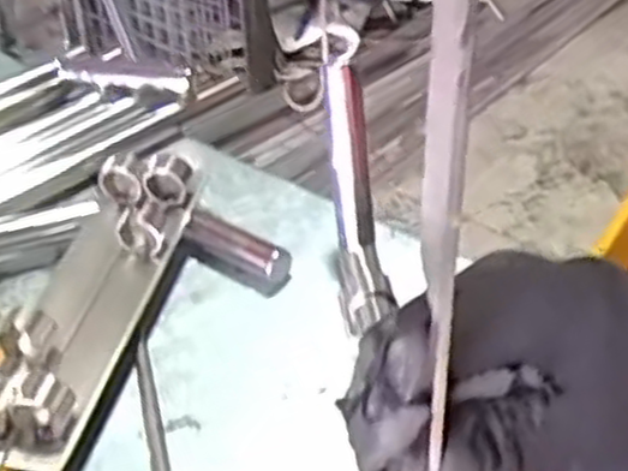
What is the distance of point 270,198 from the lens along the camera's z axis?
51.4 cm

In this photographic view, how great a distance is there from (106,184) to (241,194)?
0.079m

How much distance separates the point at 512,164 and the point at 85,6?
3.962ft

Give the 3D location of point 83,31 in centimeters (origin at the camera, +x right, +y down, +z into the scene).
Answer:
(-65.9, -58.2, 258.6)

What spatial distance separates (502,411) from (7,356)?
21.2cm

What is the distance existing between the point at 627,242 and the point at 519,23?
111.4 centimetres

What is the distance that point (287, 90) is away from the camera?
2.339 m

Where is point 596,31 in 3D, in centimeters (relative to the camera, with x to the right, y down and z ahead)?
(80.6, -58.2, 260.3)

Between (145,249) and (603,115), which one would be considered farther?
(603,115)

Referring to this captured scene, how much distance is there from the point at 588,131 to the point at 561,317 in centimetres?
193.9

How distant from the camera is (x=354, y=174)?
438 mm

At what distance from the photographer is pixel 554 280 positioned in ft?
1.044

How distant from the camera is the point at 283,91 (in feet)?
7.654

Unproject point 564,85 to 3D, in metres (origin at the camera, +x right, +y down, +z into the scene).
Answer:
(0.634, -0.378, 2.306)

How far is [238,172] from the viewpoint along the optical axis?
531 millimetres

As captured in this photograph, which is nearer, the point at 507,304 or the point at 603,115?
the point at 507,304

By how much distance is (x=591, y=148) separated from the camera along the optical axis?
81.97 inches

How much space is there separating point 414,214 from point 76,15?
121.7cm

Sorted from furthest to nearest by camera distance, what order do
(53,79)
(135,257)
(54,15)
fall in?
(54,15), (53,79), (135,257)

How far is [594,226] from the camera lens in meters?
1.983

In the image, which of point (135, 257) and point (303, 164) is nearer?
point (135, 257)

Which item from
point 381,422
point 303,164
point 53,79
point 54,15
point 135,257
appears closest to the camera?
point 381,422

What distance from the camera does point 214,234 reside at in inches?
18.51
